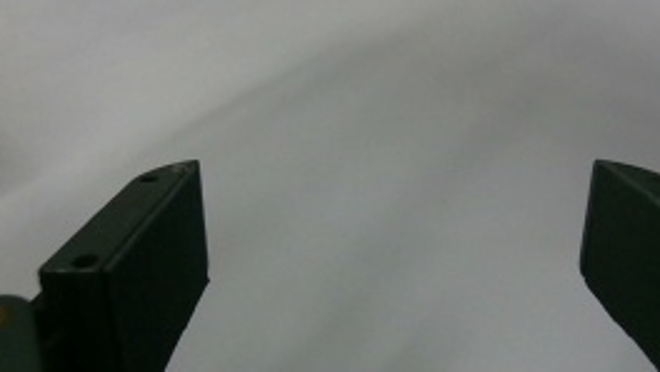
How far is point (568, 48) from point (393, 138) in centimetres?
15.0

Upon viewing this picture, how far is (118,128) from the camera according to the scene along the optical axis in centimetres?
25.0

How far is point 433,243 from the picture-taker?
223 mm

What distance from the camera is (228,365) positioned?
182 millimetres

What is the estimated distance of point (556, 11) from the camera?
0.359 metres

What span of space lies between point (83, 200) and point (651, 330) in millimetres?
202

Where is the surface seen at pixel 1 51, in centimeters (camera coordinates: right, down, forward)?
(-16.6, -6.9, 27.7)

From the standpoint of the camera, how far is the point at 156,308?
0.081 m

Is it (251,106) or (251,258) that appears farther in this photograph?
(251,106)

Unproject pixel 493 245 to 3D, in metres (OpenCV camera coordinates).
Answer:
(0.068, 0.025, 0.225)

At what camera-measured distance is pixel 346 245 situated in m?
0.218

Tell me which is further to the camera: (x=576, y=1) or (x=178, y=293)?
(x=576, y=1)

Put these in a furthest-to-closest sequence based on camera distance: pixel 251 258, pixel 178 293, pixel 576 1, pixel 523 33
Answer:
pixel 576 1
pixel 523 33
pixel 251 258
pixel 178 293

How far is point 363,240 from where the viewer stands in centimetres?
22.1

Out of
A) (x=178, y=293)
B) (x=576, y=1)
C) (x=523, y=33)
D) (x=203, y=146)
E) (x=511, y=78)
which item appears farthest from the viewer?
(x=576, y=1)

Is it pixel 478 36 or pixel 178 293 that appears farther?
pixel 478 36

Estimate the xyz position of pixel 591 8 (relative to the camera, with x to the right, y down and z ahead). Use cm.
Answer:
(18.2, -12.4, 36.3)

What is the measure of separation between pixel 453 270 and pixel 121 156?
149 mm

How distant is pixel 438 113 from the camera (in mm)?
278

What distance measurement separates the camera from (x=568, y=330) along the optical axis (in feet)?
0.662

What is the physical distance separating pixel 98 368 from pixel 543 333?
172 mm

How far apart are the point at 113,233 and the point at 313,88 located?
0.216 metres

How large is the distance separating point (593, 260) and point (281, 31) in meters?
0.249
